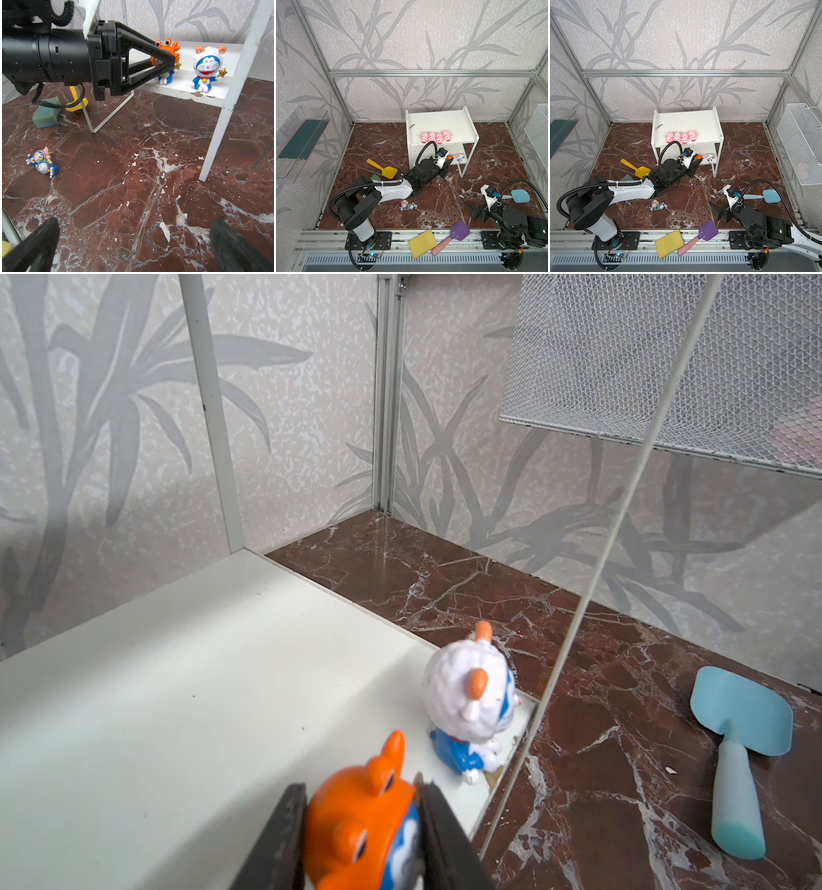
what is distance of the orange figurine near 364,837 to the camera
Answer:
2.9 inches.
